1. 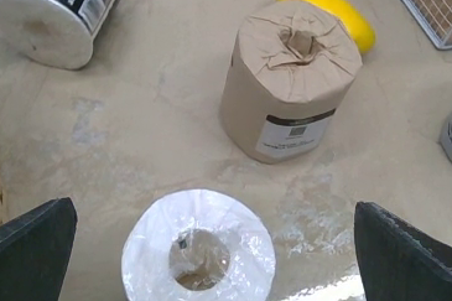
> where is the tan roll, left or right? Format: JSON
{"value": "right"}
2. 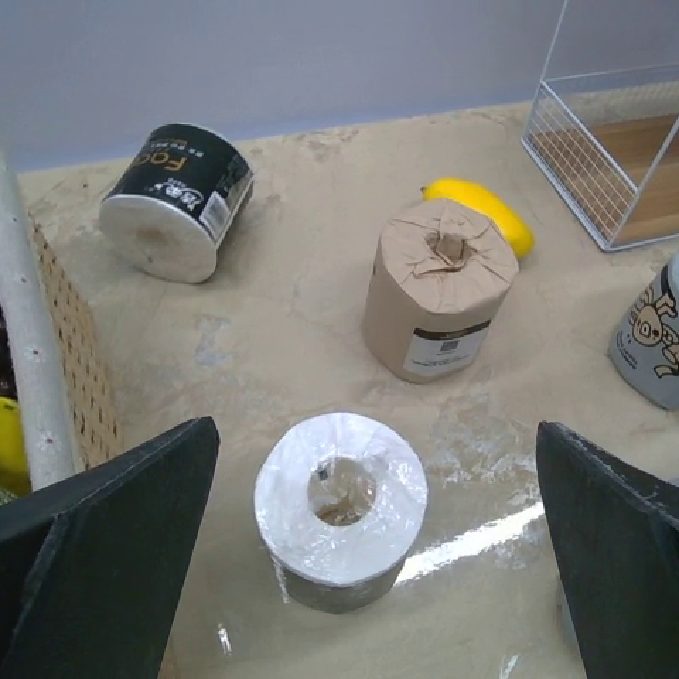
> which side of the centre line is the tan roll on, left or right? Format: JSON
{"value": "right"}
